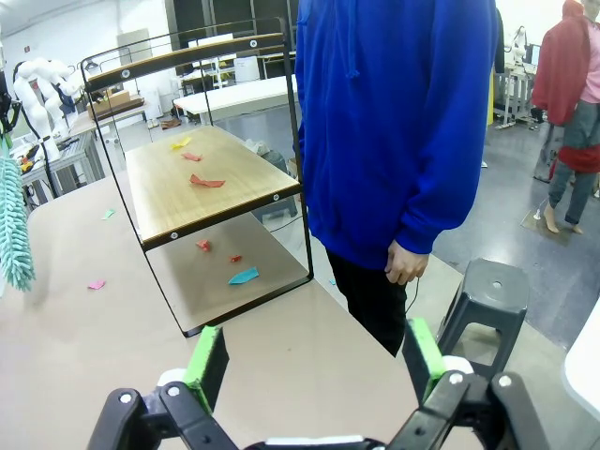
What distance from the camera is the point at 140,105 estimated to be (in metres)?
2.038

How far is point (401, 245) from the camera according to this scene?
0.564 meters

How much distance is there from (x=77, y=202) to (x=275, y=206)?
62.20 inches

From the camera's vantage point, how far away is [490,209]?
2.048 metres

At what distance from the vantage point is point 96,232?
701 millimetres

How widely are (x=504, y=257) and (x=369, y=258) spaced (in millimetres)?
1400

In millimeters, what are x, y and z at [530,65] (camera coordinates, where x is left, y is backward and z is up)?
(-3020, -3317, 2214)

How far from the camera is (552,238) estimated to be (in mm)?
1699

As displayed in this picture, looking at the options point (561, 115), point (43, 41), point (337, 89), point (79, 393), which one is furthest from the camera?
point (43, 41)

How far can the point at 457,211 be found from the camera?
493 millimetres

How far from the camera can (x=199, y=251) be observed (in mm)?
597

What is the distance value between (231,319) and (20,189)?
1.724 feet

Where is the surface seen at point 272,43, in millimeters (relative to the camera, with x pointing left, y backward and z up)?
(31, -328, 207)

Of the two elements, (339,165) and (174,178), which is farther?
(339,165)

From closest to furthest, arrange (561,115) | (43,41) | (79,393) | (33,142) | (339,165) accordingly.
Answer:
(79,393) < (339,165) < (561,115) < (33,142) < (43,41)

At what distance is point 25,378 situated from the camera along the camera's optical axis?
36.3cm

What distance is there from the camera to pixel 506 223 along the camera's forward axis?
189.0cm

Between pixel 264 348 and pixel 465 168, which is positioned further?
pixel 465 168

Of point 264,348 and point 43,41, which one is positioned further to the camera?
point 43,41

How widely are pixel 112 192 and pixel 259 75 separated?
521.0 cm

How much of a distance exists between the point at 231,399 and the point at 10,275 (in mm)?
458

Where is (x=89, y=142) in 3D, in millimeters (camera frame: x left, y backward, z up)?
(1632, -2196, 699)

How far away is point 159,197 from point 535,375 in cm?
142.3
